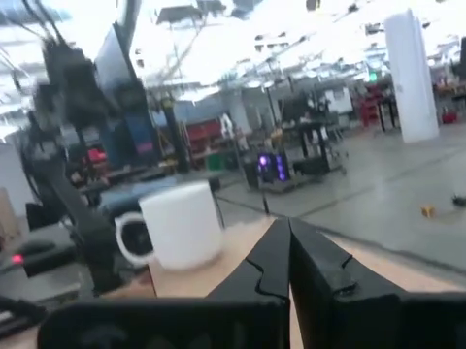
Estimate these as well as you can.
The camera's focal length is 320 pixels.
(1) Sideways, where's the white mug compared to the fingertips?
a) 4 inches to the right
b) 4 inches to the left
Solution: b
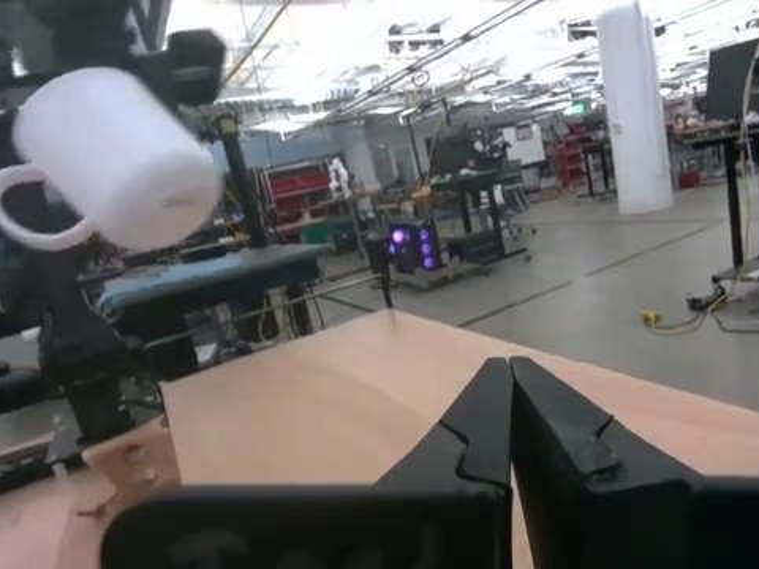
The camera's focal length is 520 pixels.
(2) Sideways, where's the white mug compared to the fingertips?
a) 9 inches to the right
b) 9 inches to the left
Solution: b
